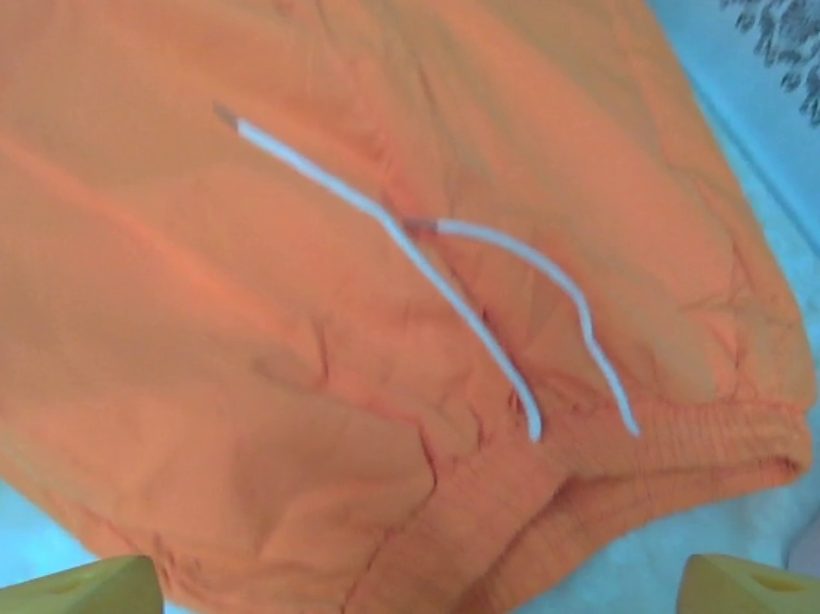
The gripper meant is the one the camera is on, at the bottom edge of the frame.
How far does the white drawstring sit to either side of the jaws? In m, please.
0.021 right
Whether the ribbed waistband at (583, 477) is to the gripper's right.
Yep
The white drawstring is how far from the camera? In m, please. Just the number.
0.305
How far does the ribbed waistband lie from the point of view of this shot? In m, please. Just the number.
0.284
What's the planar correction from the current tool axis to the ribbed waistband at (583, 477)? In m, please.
0.081 right, 0.101 down
